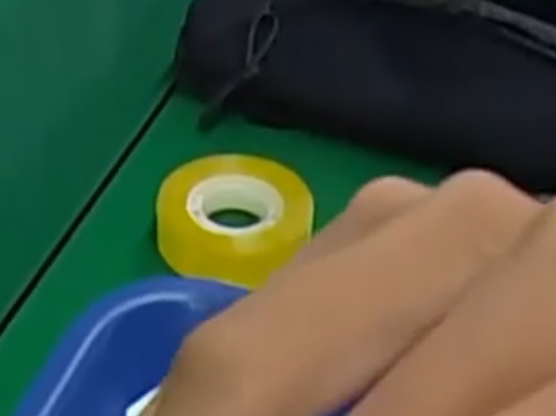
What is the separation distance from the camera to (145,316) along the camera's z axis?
338 millimetres

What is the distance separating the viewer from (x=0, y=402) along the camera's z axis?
34.4 centimetres

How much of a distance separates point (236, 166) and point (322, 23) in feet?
0.30

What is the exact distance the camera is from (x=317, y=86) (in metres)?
0.46

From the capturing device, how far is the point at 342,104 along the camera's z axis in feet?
1.52

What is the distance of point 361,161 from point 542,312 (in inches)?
13.24

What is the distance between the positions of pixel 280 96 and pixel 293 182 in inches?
2.45

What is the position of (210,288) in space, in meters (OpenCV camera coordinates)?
(-0.022, 0.026, 0.346)

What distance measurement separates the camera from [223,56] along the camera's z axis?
474 millimetres

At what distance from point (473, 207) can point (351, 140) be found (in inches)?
12.34

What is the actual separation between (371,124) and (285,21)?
0.194 ft

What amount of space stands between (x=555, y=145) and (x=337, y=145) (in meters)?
0.09

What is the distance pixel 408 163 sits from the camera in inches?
18.48

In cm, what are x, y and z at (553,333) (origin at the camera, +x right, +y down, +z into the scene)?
(3.2, 1.5, 13.3)

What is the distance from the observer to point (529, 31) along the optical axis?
43.7cm

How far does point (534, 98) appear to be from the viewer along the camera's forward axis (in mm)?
445

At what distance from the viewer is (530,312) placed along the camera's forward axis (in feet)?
0.45

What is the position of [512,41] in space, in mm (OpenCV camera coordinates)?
(91, -66, 439)
